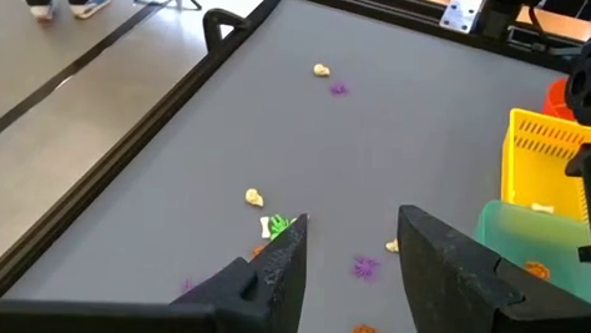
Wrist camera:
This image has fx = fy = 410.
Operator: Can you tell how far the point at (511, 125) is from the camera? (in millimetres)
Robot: 466 millimetres.
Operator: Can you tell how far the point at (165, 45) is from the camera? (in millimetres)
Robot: 2044 millimetres.
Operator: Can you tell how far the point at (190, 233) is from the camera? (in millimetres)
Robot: 439 millimetres.
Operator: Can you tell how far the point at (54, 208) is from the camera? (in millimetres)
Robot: 436 millimetres.
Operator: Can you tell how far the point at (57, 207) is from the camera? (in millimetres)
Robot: 440 millimetres.
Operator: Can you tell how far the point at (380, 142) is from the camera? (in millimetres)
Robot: 521 millimetres.
